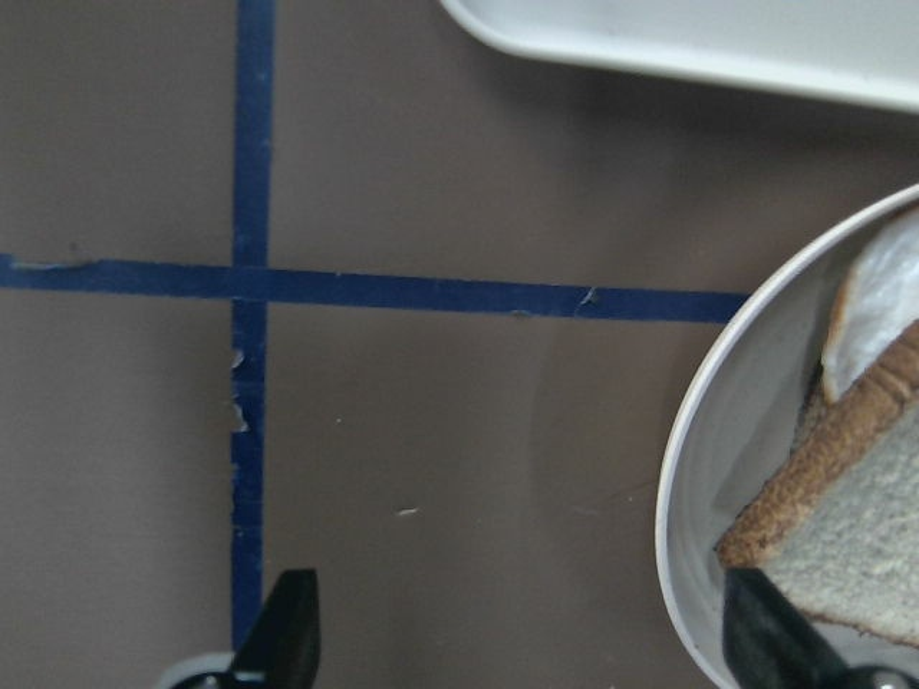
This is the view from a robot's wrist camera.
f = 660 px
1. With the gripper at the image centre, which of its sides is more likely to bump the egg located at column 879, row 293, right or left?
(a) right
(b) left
a
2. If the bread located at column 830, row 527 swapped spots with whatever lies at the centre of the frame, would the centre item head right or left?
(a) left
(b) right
b
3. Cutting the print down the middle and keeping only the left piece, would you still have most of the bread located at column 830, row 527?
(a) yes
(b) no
b
